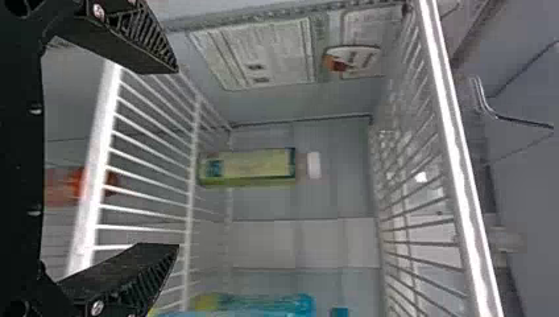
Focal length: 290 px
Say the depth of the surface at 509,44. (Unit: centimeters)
Around 35.1 cm
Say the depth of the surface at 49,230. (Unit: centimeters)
Around 57.8 cm
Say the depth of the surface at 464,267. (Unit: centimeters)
Around 17.6 cm
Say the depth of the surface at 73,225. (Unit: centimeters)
Around 58.7 cm
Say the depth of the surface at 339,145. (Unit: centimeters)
Around 56.7 cm
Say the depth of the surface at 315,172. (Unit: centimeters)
Around 39.6 cm
